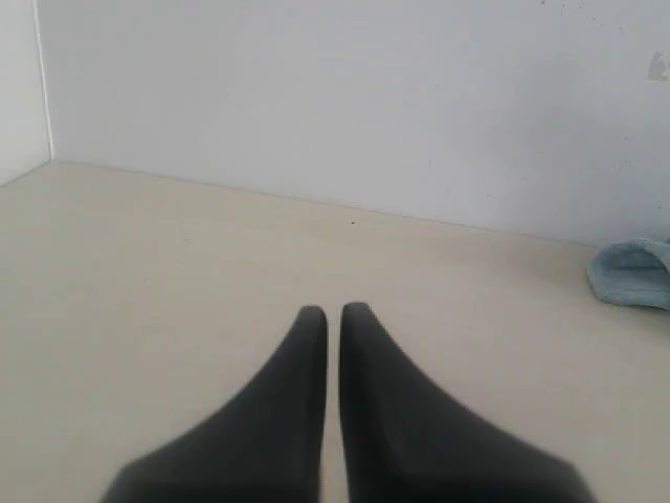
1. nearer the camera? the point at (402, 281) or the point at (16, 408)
It looks like the point at (16, 408) is nearer.
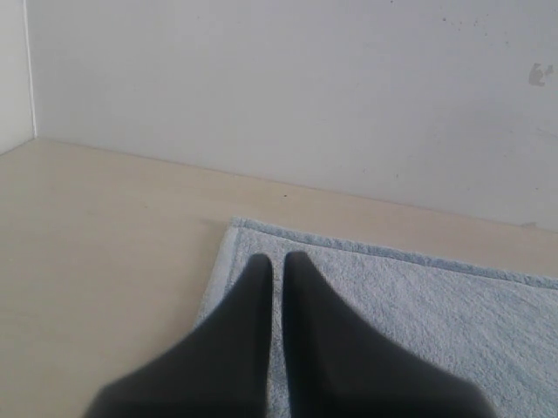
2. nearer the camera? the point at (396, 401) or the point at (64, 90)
It looks like the point at (396, 401) is nearer.
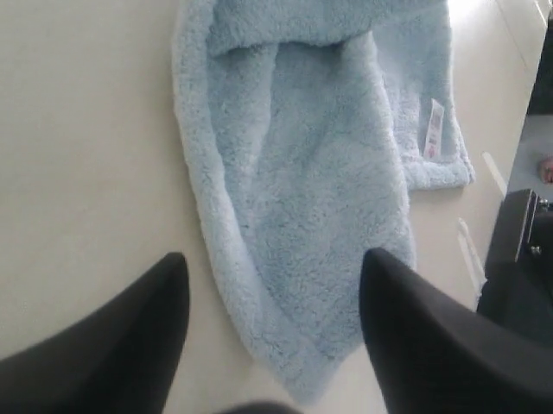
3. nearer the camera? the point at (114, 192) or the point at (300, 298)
It looks like the point at (114, 192) is nearer.
